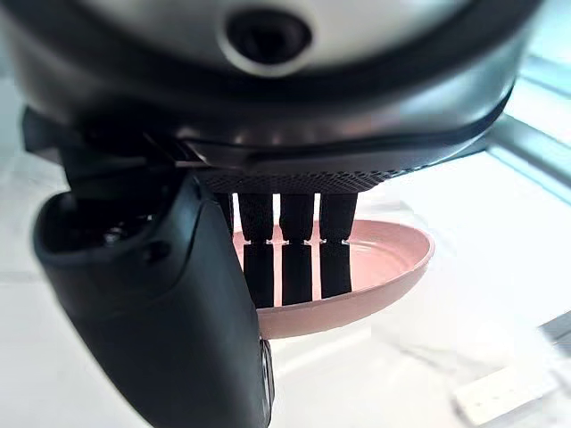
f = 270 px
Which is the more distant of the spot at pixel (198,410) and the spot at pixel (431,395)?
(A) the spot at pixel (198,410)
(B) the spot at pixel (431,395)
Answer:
(B) the spot at pixel (431,395)
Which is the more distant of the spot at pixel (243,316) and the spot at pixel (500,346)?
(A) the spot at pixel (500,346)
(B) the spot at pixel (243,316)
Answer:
(A) the spot at pixel (500,346)
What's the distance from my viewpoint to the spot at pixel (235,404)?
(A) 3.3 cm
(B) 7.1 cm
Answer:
(B) 7.1 cm
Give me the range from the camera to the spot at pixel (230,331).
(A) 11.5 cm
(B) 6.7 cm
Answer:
(B) 6.7 cm
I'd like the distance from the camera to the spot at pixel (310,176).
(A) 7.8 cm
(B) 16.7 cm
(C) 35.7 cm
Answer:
(A) 7.8 cm
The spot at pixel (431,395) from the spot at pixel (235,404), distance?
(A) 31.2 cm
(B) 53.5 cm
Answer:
(B) 53.5 cm
